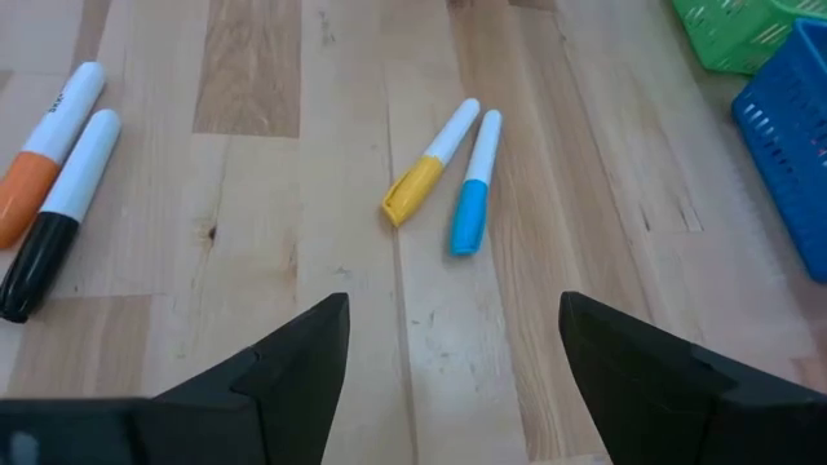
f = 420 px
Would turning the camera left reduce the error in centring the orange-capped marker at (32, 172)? Yes
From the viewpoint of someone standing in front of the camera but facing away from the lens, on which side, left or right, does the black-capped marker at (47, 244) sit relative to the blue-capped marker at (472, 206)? Left
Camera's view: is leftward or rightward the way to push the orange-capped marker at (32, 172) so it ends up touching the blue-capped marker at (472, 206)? Rightward
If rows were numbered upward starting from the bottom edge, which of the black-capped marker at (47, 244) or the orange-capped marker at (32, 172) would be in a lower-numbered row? The black-capped marker
